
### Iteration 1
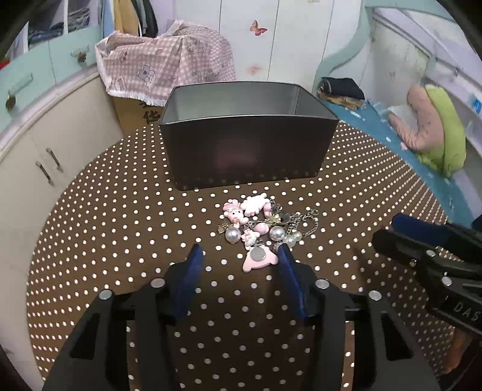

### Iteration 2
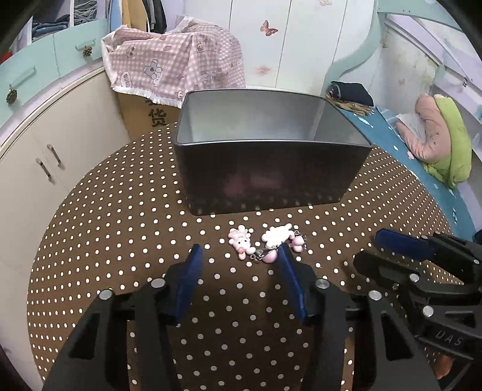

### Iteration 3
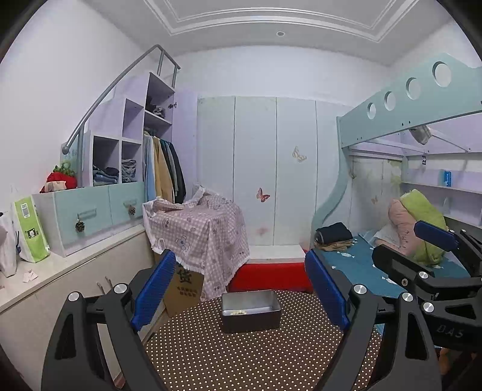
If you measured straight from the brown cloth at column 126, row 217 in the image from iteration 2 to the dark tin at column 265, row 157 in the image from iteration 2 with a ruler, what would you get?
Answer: About 0.126 metres, straight-line.
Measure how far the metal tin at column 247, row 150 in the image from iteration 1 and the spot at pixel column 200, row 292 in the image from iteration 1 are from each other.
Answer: That's roughly 0.109 metres.
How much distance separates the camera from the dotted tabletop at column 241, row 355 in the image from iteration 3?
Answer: It's 0.305 metres away.
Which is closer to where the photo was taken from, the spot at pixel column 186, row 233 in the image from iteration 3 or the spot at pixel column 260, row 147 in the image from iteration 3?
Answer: the spot at pixel column 186, row 233 in the image from iteration 3
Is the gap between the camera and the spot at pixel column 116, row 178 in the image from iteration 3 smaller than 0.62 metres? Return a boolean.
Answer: False
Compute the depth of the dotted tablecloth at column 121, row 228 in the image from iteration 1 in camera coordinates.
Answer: I'd estimate 0.134 metres.
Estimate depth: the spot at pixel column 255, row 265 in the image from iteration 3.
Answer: I'd estimate 1.477 metres.
